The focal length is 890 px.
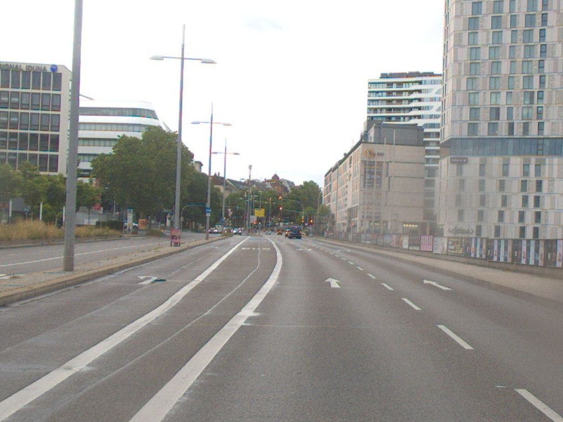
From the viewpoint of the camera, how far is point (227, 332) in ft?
45.0

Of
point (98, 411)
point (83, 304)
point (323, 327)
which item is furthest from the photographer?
point (83, 304)

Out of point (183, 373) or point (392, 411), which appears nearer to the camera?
point (392, 411)

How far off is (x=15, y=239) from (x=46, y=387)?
58.1 meters

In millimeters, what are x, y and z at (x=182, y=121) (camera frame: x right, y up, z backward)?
(-6743, 5865, -61969)

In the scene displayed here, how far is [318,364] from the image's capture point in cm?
1049

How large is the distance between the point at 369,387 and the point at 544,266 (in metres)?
22.4

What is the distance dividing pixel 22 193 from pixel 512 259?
54874 mm

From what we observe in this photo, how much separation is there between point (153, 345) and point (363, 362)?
10.4 ft

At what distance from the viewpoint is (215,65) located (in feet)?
204

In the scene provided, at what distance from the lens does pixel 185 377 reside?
9.55 m

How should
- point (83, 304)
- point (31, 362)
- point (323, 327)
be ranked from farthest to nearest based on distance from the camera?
point (83, 304) → point (323, 327) → point (31, 362)

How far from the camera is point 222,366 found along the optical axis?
33.7 feet

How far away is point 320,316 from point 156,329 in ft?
11.9

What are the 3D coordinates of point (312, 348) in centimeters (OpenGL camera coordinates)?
(42, -176, -1197)

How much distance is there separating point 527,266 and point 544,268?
75.4 inches

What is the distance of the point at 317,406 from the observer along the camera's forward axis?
8034mm

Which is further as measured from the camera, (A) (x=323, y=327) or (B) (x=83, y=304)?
(B) (x=83, y=304)

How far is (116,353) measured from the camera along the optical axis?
11.6 m

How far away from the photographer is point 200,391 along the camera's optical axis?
28.7ft

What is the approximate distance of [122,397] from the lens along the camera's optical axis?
847 centimetres

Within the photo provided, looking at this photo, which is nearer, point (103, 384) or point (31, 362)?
point (103, 384)

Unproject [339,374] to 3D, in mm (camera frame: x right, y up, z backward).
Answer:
(645, -1735, -9847)
